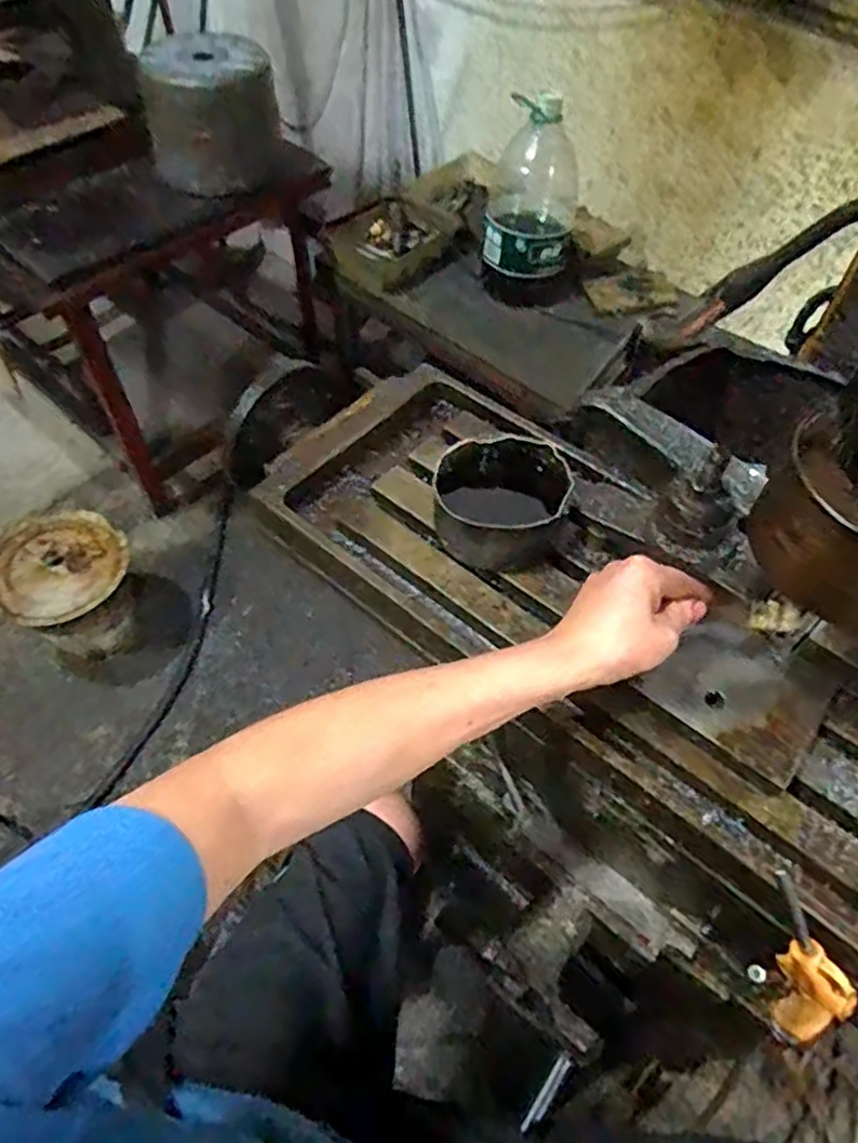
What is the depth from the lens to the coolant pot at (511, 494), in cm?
57.5
